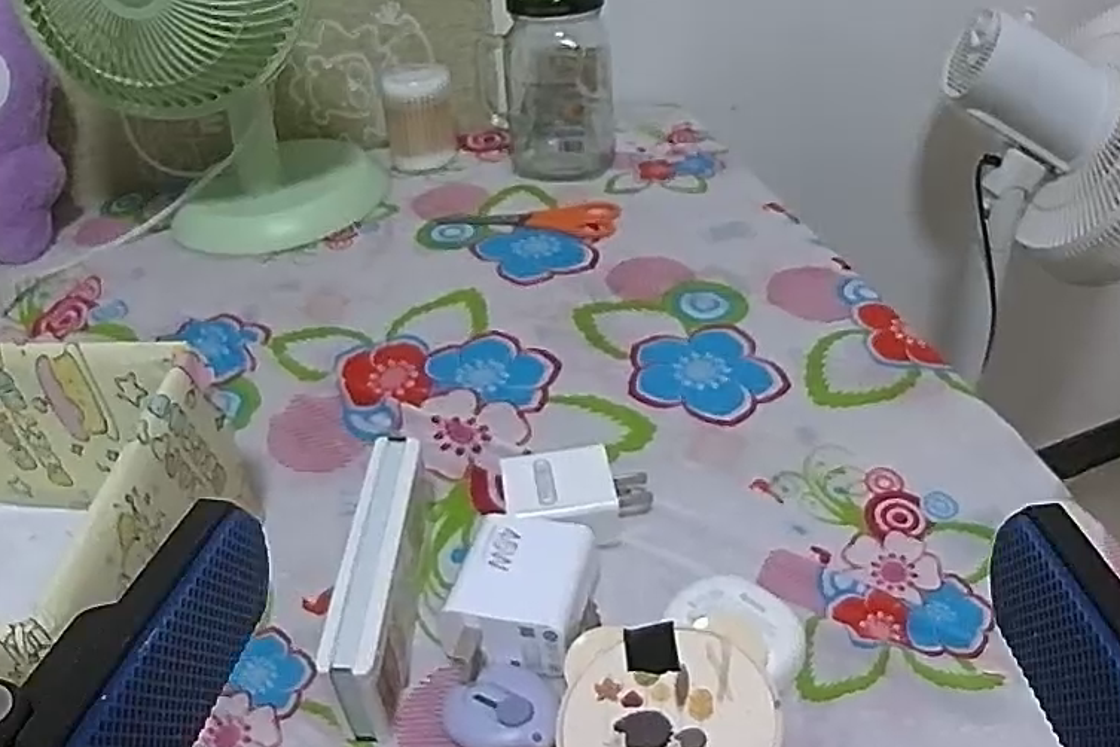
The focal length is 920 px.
Which direction, left or right, is a sideways-moving arm going if it passes over the white charger block @ (522, 595) before the white fan @ (1117, 125)? -> Right.
Should a gripper that must stay clear of the white fan @ (1117, 125) avoid moving right from the white charger block @ (522, 595), as seen by the camera? -> Yes.
